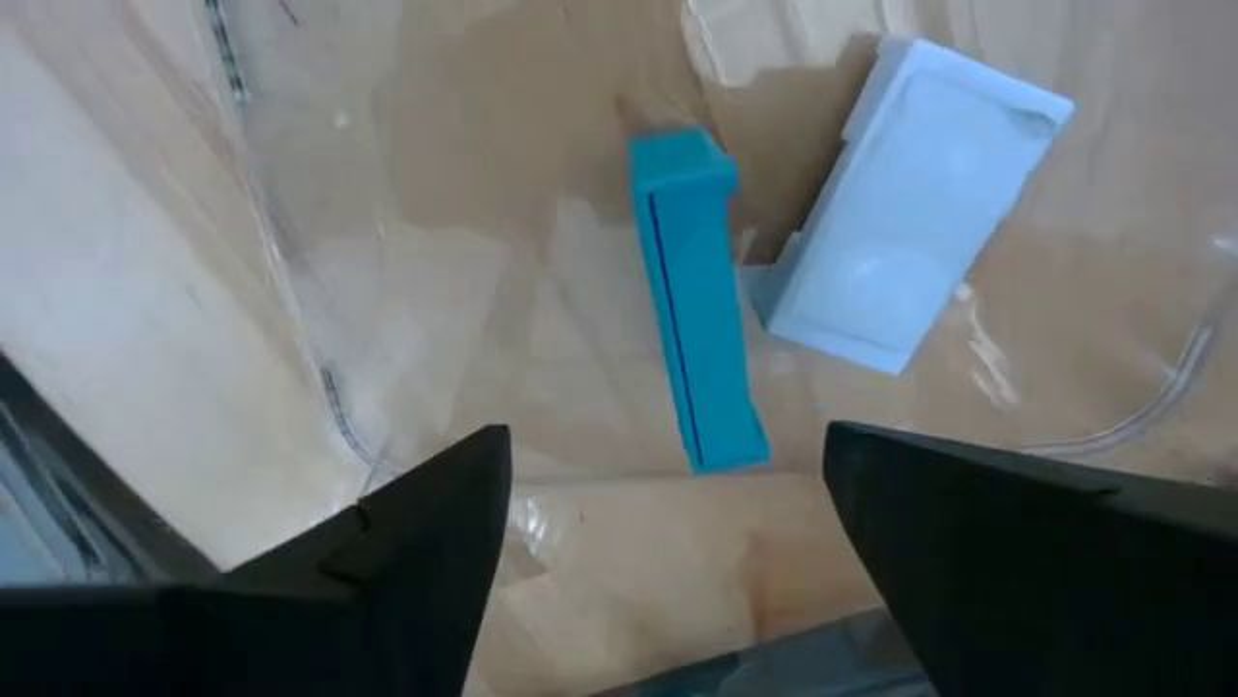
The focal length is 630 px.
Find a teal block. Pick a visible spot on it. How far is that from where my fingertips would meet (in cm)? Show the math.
Where the fingertips would meet: at (677, 454), depth ≈ 10.9 cm
Teal block: at (691, 308), depth ≈ 11.1 cm
Forward = object depth - fingertip depth = 11.1 - 10.9 = 0.2 cm
Right of the fingertips ≈ 0.3 cm
Down from the fingertips ≈ -2.5 cm
Total distance = sqrt(forward^2 + right^2 + down^2) = sqrt(0.2^2 + 0.3^2 + (-2.5)^2) = 2.5 cm
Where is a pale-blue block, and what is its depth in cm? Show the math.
Location: (910, 204)
Opposite edges: (853, 363), (982, 64)
Size in pixels = sqrt((982 - 853)^2 + (363 - 64)^2) = 326 px
True size ≈ 6.2 cm
Depth = focal length * true size / size in pixels = 630 * 6.2 / 326 = 12.0 cm
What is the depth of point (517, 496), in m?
0.181
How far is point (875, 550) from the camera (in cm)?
9.2
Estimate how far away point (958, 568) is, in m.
0.072
